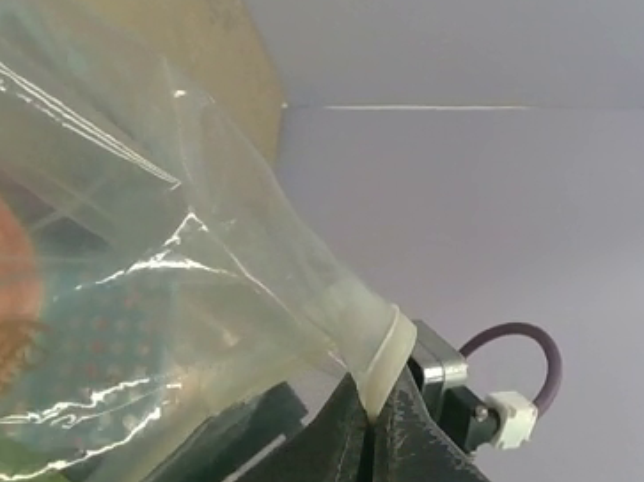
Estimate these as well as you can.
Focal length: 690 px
If I drew a straight line from the surface at 502,266 to the surface at 439,376, how long would it be? (in cm) Answer: 67.4cm.
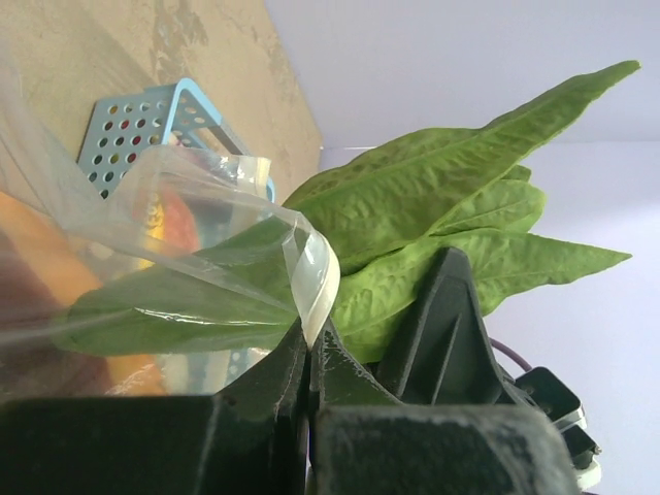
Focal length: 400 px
If I drew a straight line from the surface at 519,52 to the surface at 641,232, how long would it be? (in cm) Answer: 44.3cm.
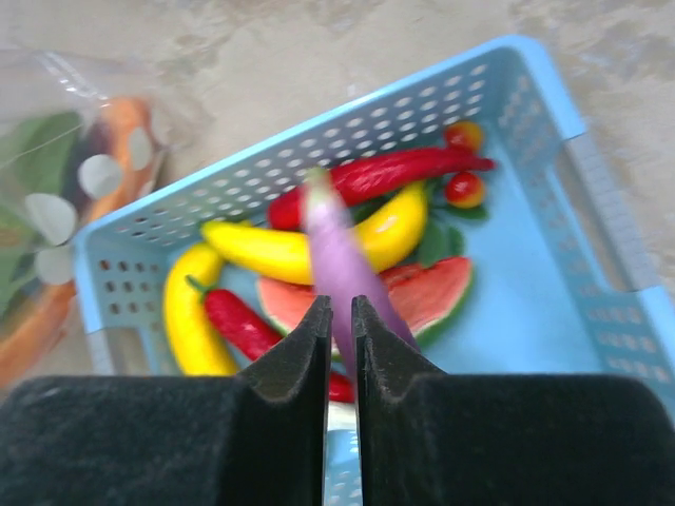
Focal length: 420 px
If I drew a straight line from the surface at 653,131 to the surface at 421,361, how long would it be? (in cm) Answer: 28.3cm.
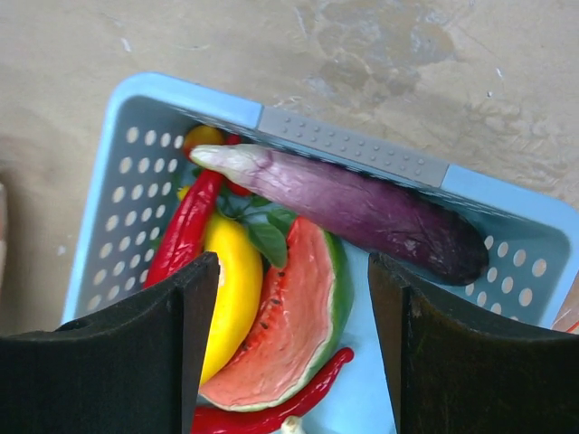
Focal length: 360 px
If I drew a straight line from the surface at 264,81 to the surface at 226,337, how long would it be? (in cm) Answer: 15.9cm.
